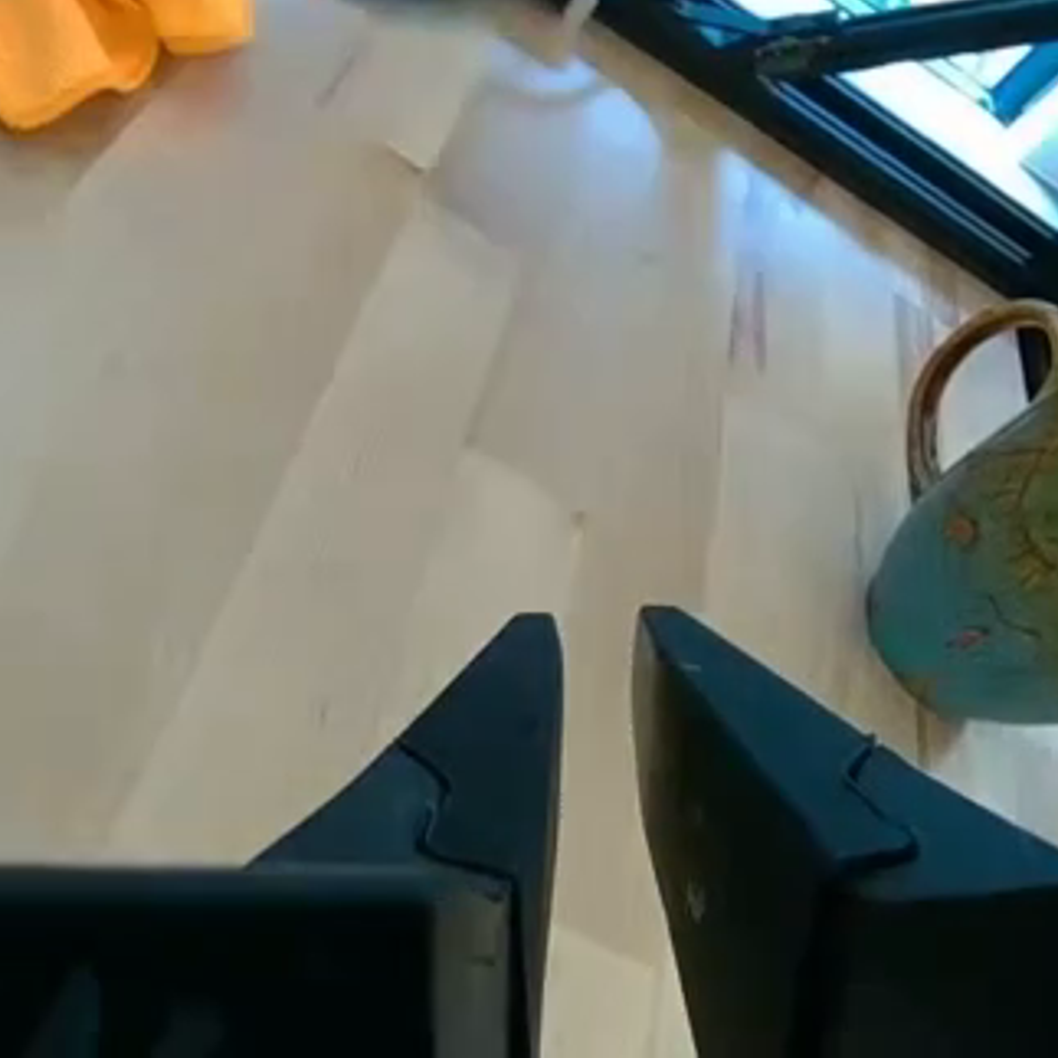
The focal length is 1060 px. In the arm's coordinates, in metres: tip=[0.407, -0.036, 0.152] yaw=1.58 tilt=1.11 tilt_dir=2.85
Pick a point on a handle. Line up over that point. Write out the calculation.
Handle: pixel (1023, 316)
Where the gripper would land: (143, 990)
Gap right in the picture: about 0.236 m
Gap up in the picture: about 0.225 m
Picture right, in the arm's axes = (cos(yaw), sin(yaw)) = (cos(1.58), sin(1.58)) = (-0.009, 1.000)
Picture up, in the arm's axes = (-sin(yaw), cos(yaw)) = (-1.000, -0.009)
Move = gap right * picture right + gap up * picture up = 0.236 * (-0.009, 1.000) + 0.225 * (-1.000, -0.009) = (-0.227, 0.234) m
New position = tip + move = (0.407, -0.036) + (-0.227, 0.234) = (0.180, 0.198) m
Length of the move = sqrt((-0.227)^2 + 0.234^2) = 0.326 m
Already lined up (within 0.02 m)? 0.326 >= 0.02, so no
